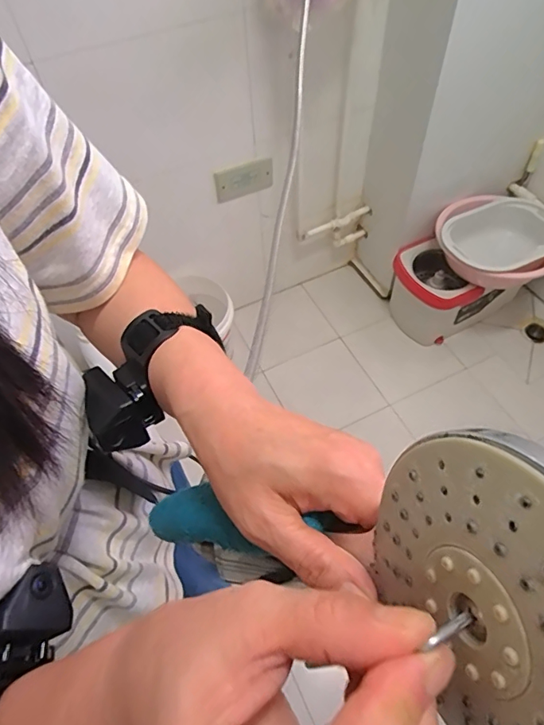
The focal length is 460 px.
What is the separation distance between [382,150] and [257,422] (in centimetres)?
150.0

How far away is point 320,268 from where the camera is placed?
1.796 metres

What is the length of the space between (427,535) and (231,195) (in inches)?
53.22

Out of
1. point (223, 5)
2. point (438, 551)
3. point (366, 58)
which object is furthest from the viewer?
point (366, 58)

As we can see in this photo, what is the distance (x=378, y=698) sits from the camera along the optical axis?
0.365 feet

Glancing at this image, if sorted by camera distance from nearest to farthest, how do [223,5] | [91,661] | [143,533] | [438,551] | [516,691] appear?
[516,691], [438,551], [91,661], [143,533], [223,5]

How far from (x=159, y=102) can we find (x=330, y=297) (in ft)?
2.924

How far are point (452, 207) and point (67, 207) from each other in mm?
1382

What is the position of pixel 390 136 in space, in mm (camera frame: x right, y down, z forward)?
(365, -699, 1435)

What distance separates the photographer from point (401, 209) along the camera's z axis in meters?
1.550

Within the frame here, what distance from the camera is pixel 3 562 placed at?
20.5cm

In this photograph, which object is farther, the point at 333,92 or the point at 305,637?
the point at 333,92

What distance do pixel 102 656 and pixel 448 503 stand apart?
0.456ft

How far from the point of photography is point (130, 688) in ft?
0.493

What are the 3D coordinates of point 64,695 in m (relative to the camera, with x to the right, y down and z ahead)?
(-0.078, 0.125, 0.174)

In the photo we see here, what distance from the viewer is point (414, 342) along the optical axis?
5.369 ft

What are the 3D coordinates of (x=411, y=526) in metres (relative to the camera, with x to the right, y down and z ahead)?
(0.046, 0.054, 0.154)

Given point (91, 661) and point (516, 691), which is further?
point (91, 661)

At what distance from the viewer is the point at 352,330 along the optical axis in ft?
5.620

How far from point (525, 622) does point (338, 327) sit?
1.640 meters

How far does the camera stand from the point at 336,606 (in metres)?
0.134

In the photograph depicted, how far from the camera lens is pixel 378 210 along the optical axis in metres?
1.616

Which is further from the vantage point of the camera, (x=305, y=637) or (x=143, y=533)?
(x=143, y=533)
